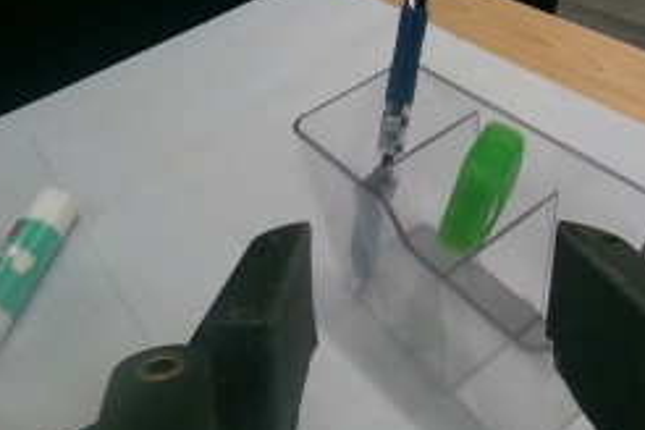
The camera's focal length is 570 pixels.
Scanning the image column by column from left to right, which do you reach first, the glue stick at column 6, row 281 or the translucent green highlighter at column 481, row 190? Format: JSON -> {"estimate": "the glue stick"}
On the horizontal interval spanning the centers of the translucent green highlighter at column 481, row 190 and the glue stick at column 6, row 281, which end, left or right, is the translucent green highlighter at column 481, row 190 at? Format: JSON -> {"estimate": "right"}
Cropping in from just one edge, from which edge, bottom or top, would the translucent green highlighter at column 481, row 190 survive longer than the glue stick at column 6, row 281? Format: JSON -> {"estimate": "bottom"}
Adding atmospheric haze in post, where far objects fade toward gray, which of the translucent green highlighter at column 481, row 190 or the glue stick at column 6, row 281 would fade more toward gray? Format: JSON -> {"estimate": "the glue stick"}
